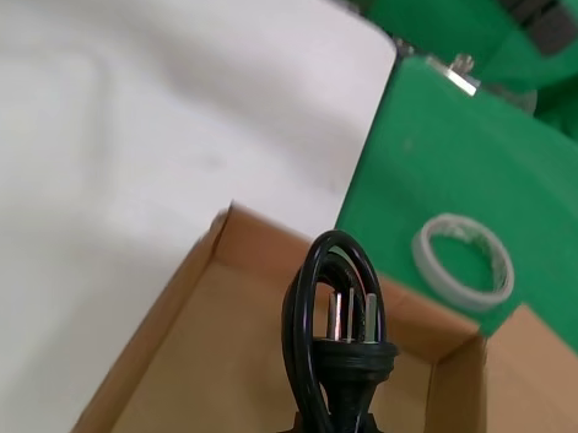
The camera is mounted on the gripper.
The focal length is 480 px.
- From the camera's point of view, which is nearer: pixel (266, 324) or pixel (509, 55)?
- Pixel (266, 324)
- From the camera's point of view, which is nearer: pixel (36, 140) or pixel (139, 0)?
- Pixel (36, 140)
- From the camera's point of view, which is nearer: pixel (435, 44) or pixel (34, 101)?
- Pixel (34, 101)
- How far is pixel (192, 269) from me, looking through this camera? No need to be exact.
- 28 centimeters
